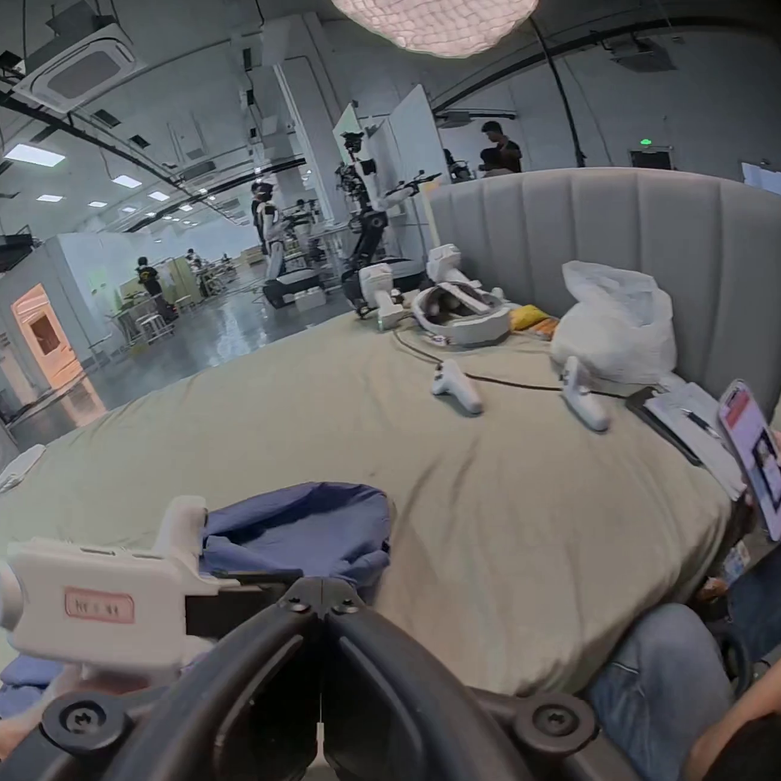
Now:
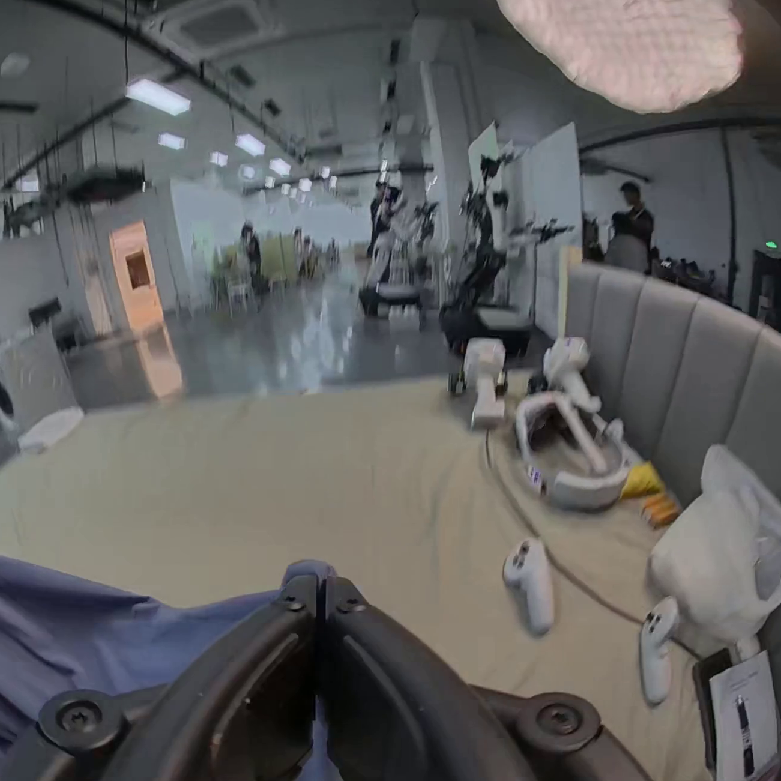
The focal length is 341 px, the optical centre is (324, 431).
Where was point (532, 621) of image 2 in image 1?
[465, 406]
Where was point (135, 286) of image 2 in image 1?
[46, 350]
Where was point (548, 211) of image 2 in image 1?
[415, 165]
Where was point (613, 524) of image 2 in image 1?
[512, 346]
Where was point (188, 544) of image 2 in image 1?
[177, 471]
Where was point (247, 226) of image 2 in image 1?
[142, 259]
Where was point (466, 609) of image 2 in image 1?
[412, 419]
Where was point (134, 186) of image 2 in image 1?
[24, 250]
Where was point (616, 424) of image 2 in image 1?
[496, 290]
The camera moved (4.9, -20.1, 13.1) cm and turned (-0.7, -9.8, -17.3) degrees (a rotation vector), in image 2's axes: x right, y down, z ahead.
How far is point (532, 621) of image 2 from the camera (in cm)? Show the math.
In image 1: (465, 406)
Lens distortion: too large to triangulate
Depth ≈ 33.7 cm
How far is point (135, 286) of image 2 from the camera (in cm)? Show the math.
In image 1: (46, 350)
Lens distortion: too large to triangulate
Depth ≈ 621.4 cm
